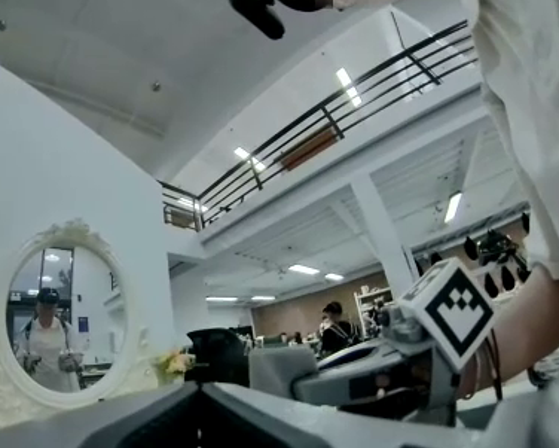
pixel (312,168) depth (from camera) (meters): 2.8
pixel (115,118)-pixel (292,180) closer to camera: pixel (292,180)
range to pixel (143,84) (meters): 3.7
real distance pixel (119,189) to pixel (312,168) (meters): 2.2
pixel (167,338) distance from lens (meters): 0.8
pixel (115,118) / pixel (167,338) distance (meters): 5.3
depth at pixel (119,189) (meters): 1.0
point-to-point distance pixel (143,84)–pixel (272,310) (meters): 5.8
